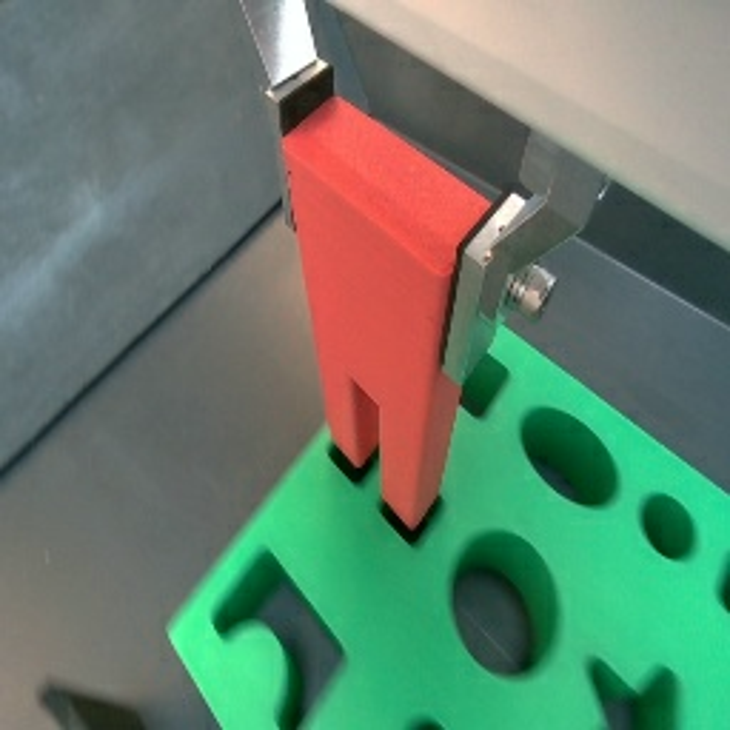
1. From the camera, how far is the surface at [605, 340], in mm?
334 millimeters, roughly.
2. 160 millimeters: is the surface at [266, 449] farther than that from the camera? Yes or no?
Yes
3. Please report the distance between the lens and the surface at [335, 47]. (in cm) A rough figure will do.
Roughly 46 centimeters from the viewpoint.
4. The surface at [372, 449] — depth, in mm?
That's 242 millimeters.
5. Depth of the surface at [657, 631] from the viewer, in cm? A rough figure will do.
20 centimeters.
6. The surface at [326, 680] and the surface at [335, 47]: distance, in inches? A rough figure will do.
Around 17 inches, point to point.
